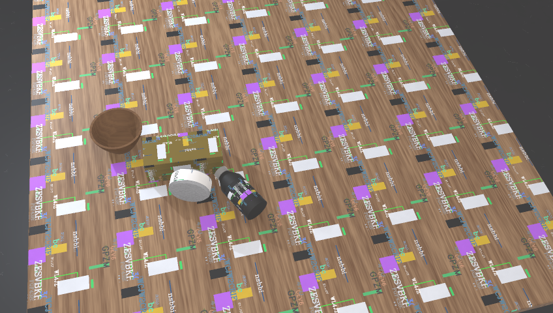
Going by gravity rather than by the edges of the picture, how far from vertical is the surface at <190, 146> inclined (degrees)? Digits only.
90
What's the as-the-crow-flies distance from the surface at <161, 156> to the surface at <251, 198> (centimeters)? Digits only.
21
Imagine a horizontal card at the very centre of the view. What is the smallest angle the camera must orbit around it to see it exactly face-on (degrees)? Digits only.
33
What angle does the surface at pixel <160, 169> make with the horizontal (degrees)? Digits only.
90
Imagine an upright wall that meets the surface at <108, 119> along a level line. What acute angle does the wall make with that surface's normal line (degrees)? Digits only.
69
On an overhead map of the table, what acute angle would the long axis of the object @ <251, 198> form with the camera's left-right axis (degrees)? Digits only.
48
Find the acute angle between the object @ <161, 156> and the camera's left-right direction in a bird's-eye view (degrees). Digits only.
11
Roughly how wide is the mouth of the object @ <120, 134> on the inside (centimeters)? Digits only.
10
